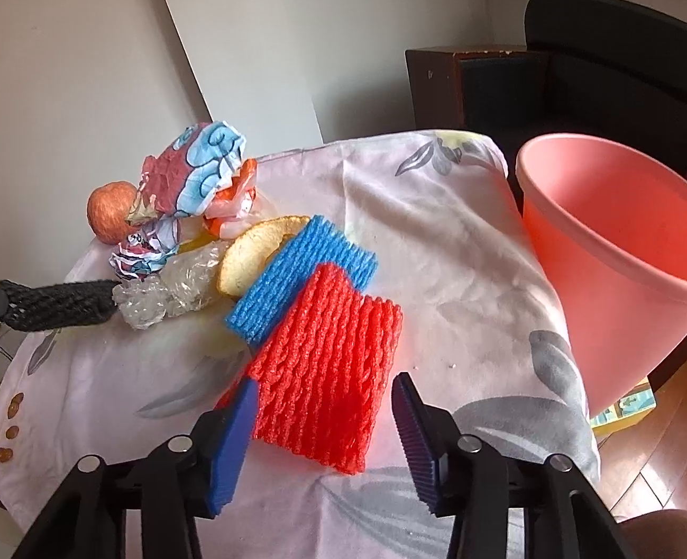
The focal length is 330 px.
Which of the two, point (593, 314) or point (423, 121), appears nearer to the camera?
point (593, 314)

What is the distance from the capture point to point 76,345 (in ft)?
0.727

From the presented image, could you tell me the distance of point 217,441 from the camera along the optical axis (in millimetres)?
74

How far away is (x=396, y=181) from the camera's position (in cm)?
29.4

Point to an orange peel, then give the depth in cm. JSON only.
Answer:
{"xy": [259, 250], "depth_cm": 21.8}

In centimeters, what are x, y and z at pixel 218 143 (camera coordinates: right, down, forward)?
(-8.1, -9.2, 19.2)

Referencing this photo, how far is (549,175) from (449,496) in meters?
0.304

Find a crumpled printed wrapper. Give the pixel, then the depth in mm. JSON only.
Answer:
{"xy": [197, 165], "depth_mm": 193}

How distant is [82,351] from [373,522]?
0.269 metres

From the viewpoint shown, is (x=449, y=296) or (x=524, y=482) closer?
(x=524, y=482)

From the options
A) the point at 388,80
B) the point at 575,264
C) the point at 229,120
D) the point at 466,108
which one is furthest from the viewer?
the point at 388,80

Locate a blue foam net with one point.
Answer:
[301,271]

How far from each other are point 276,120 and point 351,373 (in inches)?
32.86

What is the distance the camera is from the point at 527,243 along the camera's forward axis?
7.48 inches

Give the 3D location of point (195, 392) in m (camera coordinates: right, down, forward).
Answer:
(-0.088, 0.067, 0.173)

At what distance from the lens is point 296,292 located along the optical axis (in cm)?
16.6

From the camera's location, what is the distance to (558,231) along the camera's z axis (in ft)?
0.556

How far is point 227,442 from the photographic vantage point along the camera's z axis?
76 mm

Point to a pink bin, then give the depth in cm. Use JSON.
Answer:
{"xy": [588, 308], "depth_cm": 17.2}

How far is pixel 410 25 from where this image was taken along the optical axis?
960 mm

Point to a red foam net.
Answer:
[323,351]
